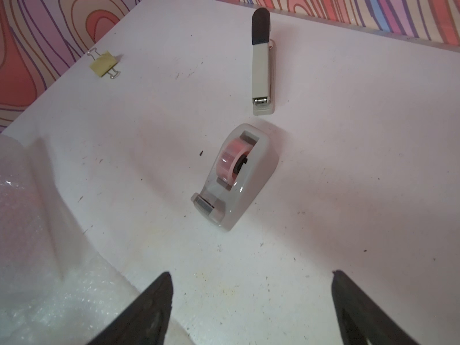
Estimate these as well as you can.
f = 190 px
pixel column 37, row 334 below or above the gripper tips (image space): below
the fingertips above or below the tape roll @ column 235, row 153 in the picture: below
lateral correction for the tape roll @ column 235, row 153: left
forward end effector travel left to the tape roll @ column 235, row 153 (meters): 0.135
